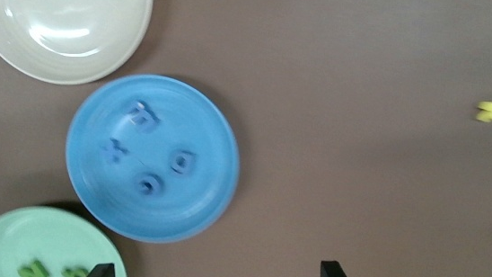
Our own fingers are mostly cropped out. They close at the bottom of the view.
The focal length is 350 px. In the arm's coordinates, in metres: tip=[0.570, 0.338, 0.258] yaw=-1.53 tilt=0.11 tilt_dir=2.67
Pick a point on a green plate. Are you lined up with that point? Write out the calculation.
Green plate: at (34, 254)
Spot straight below the gripper: (241, 144)
Gap right in the picture ~ -0.271 m
Gap up in the picture ~ -0.144 m
Picture right, in the arm's axes = (cos(yaw), sin(yaw)) = (cos(-1.53), sin(-1.53)) = (0.041, -0.999)
Picture up, in the arm's axes = (-sin(yaw), cos(yaw)) = (0.999, 0.041)
Move = gap right * picture right + gap up * picture up = -0.271 * (0.041, -0.999) + (-0.144) * (0.999, 0.041) = (-0.155, 0.265) m
New position = tip + move = (0.570, 0.338) + (-0.155, 0.265) = (0.415, 0.603) m
Distance to move = sqrt((-0.155)**2 + 0.265**2) = 0.307 m
Lined up (within 0.02 m)? 0.307 >= 0.02, so no
